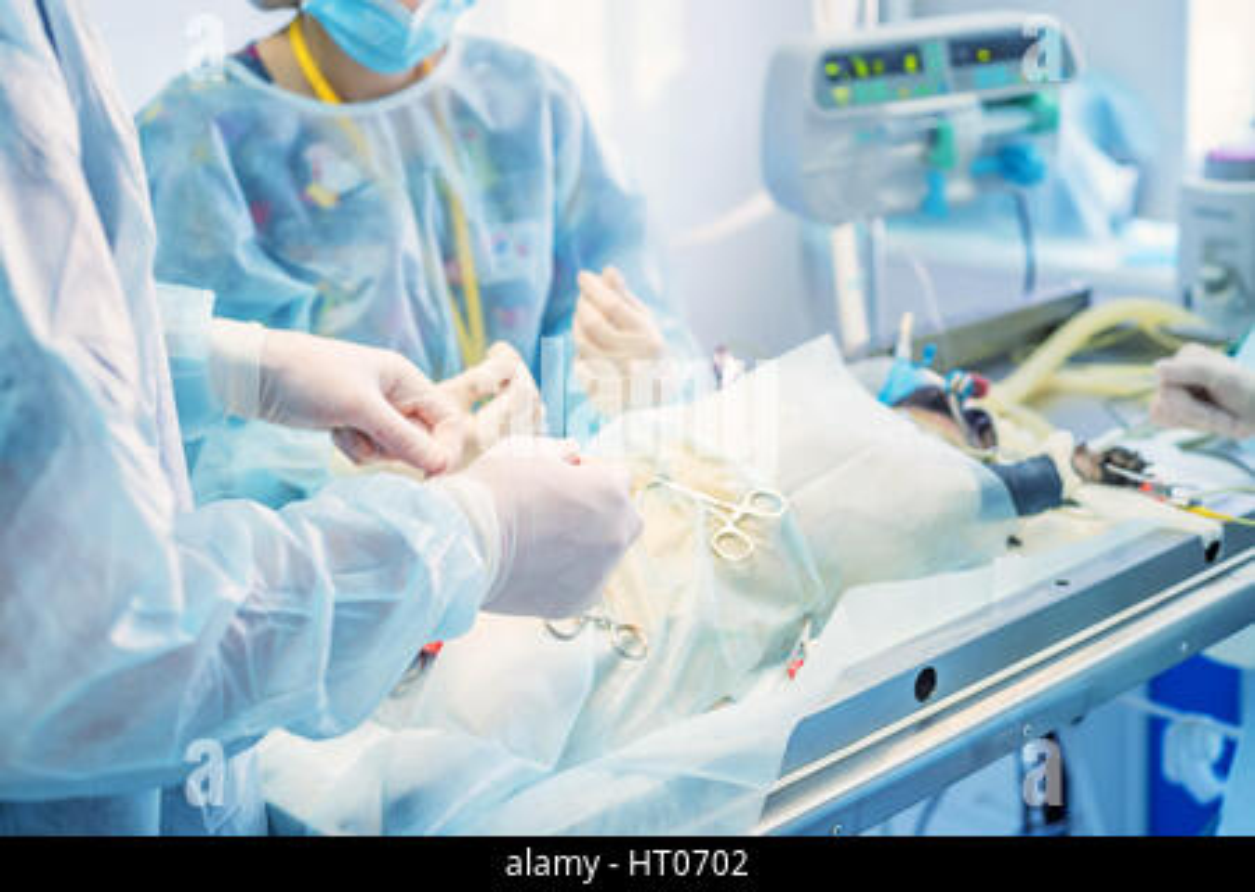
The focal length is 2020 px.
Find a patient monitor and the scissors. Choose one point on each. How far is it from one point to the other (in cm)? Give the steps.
Patient monitor: at (907, 129), depth ≈ 212.2 cm
Scissors: at (732, 517), depth ≈ 150.0 cm
Gap in the image plane ≈ 44.1 cm
Depth gap = 212.2 - 150.0 = 62.2 cm
Straight-line distance = sqrt(gap in the image plane^2 + depth gap^2) = sqrt(44.1^2 + 62.2^2) = 76.2 cm
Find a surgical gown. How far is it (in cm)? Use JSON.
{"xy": [391, 227], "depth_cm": 186.6}
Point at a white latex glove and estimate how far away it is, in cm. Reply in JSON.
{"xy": [338, 394], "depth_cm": 144.9}
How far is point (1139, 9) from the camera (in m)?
2.442
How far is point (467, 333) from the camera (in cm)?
193.3
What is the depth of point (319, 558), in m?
1.219
